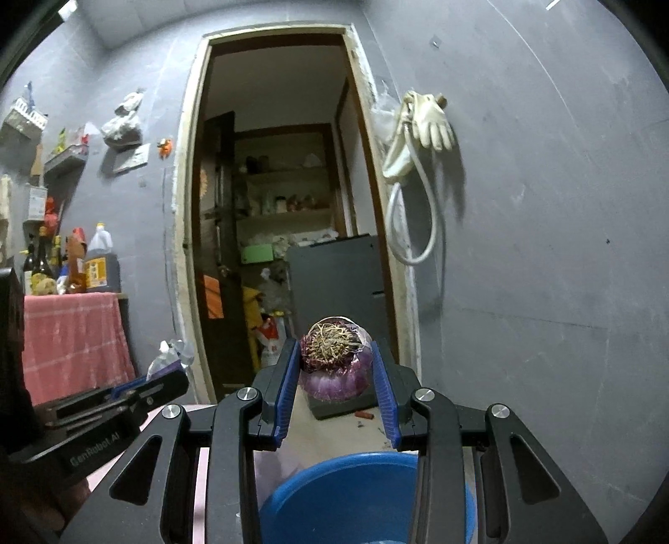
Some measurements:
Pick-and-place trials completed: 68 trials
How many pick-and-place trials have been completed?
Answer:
68 trials have been completed.
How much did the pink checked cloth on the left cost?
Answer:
I can't tell what the cloth cost from a photo.
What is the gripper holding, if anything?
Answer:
It is holding a purple onion between its two fingertips.
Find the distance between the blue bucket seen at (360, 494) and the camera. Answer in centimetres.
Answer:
32.2 cm.
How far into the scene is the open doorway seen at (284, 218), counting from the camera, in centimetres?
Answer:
205.2 cm.
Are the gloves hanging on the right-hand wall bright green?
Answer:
No, the gloves hanging there are a pale cream or white colour.
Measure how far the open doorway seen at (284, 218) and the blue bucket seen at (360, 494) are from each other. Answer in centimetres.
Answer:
198.4 cm.
